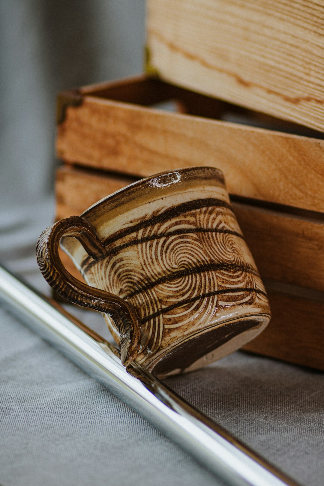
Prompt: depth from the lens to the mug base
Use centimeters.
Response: About 47.3 centimeters

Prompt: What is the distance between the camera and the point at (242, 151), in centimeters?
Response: About 50.4 centimeters

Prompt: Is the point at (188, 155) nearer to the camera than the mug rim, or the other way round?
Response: The mug rim

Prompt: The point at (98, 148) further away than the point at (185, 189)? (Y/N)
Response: Y

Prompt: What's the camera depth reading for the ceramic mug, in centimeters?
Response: About 43.5 centimeters

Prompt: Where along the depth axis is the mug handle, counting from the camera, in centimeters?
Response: About 42.5 centimeters

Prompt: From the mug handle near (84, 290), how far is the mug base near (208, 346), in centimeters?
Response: About 9.4 centimeters

